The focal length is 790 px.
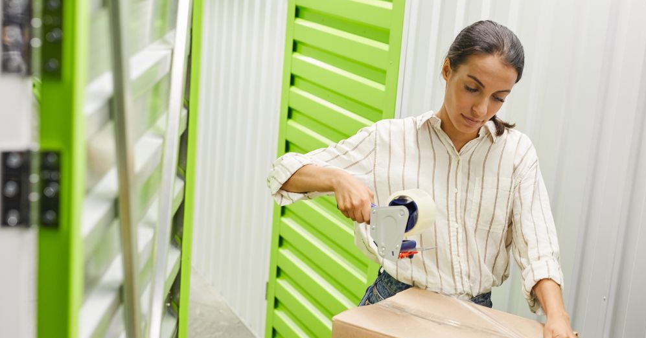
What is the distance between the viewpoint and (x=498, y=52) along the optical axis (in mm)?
2215

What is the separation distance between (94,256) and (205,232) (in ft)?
14.0

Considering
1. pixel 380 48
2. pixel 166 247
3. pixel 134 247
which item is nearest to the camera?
pixel 134 247

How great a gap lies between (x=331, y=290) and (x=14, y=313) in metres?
2.85

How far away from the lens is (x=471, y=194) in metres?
2.34

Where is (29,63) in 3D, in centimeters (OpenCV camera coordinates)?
(-43, -15, 115)

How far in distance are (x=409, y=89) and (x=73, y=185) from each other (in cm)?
230

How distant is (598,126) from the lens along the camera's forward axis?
2.55 meters

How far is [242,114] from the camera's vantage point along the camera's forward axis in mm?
4855

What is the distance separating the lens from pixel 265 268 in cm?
466

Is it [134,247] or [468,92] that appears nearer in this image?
[134,247]

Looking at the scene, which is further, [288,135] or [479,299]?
[288,135]

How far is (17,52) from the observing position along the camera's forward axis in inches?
45.5

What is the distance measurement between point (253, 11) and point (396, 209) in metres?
2.97

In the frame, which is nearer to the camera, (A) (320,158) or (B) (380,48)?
(A) (320,158)

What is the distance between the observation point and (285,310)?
450 cm

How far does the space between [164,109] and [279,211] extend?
8.11ft

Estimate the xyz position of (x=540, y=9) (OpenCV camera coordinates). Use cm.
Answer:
(73, -54, 271)

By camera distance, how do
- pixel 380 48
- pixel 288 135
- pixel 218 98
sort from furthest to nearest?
pixel 218 98
pixel 288 135
pixel 380 48

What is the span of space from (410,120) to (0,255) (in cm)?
149

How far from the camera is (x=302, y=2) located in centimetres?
407

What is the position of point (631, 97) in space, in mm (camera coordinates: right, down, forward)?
(938, -218, 2440)

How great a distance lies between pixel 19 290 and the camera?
1201 mm
